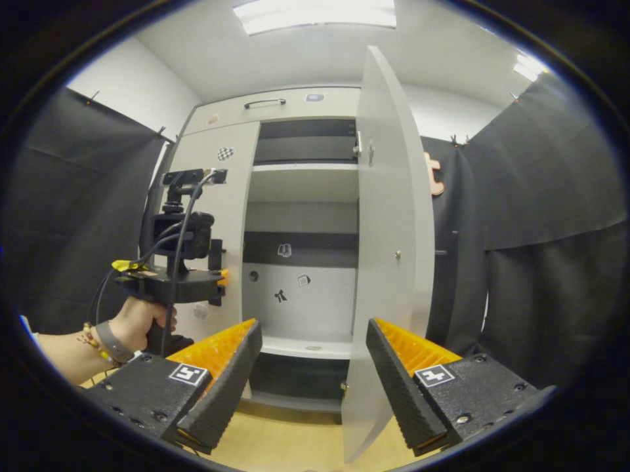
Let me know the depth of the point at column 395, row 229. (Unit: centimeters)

17.7 cm.

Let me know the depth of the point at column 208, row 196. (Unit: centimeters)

41.2 cm.

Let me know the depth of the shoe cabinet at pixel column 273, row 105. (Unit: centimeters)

43.8 cm.

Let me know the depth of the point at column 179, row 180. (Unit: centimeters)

23.6 cm.

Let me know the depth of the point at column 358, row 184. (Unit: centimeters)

49.6 cm.

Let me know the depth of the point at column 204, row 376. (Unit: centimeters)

6.0 cm.

